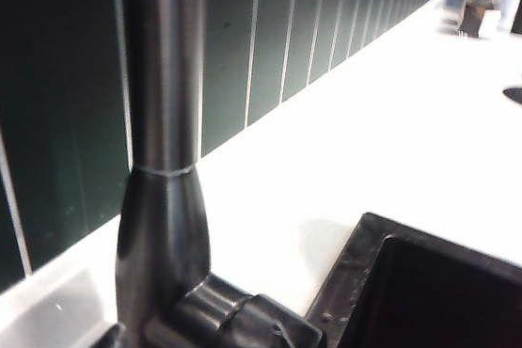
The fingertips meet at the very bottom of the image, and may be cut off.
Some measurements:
Input: By how much should the gripper move forward to bring its tips level with the faucet at <205, 338>?
Output: Estimated 2.0 inches.
